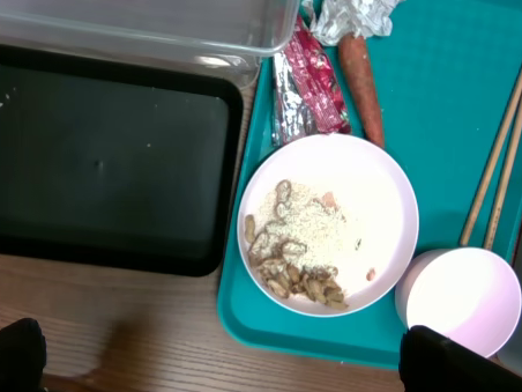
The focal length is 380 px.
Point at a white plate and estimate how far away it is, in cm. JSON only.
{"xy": [336, 162], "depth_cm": 38.2}
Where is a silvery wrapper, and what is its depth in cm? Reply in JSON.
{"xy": [357, 16], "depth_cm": 34.9}
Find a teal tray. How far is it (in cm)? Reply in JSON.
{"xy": [447, 63], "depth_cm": 38.9}
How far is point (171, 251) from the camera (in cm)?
39.1
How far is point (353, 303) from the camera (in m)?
0.398
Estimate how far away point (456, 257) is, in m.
0.378
